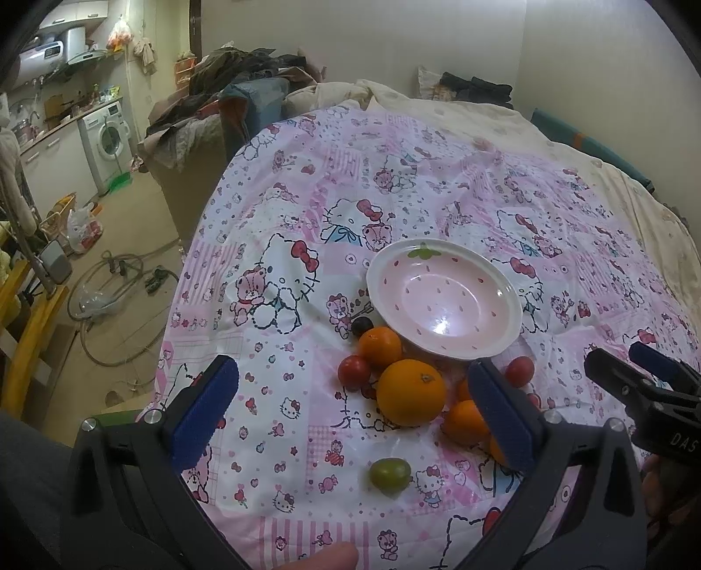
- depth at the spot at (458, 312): 31.2cm.
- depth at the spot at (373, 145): 59.1cm.
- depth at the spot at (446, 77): 119.2cm.
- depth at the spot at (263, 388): 21.1cm.
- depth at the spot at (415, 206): 43.9cm.
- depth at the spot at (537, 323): 29.6cm.
